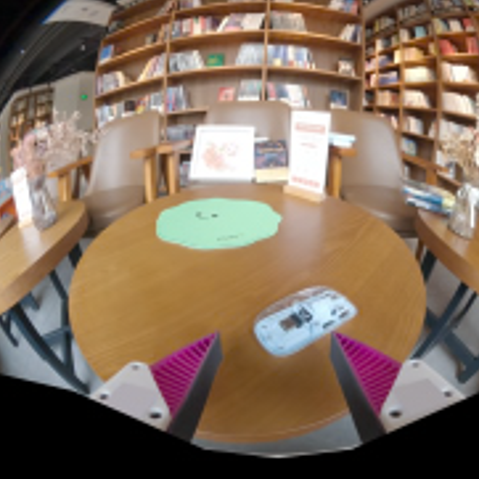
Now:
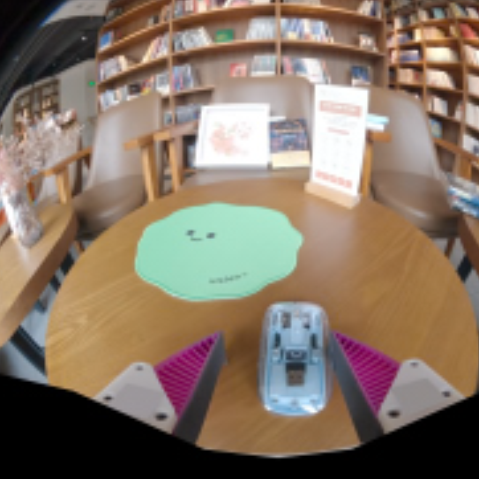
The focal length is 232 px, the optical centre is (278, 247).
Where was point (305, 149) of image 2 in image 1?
[284, 165]
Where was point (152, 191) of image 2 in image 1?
[151, 197]
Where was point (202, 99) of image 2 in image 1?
[192, 120]
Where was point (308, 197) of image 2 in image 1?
[286, 195]
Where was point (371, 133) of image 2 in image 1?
[339, 149]
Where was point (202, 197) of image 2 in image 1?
[203, 194]
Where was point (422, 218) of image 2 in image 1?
[385, 218]
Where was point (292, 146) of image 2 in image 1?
[273, 164]
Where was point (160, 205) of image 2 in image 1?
[169, 199]
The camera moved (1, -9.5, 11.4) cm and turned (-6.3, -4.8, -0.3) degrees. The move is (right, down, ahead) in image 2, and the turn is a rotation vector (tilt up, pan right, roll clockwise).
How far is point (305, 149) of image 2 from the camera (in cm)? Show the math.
Match in image 1: (284, 165)
Lens distortion: too large to triangulate
Depth ≈ 85.8 cm
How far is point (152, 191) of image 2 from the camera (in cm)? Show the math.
Match in image 1: (151, 197)
Lens distortion: too large to triangulate
Depth ≈ 74.8 cm
